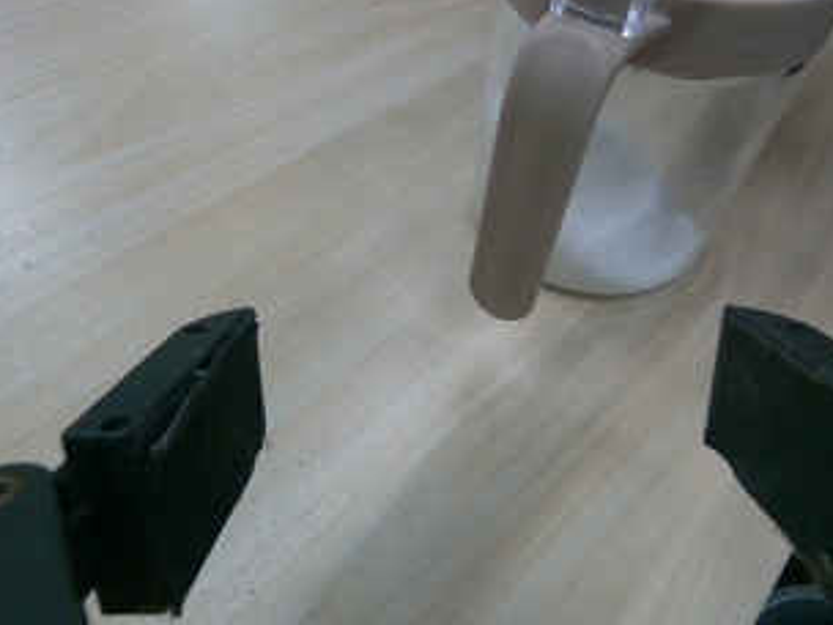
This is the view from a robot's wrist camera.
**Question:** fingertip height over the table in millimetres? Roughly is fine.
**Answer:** 49 mm

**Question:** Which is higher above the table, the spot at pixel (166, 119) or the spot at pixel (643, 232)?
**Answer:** the spot at pixel (643, 232)

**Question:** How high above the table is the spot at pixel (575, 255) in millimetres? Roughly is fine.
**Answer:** 18 mm

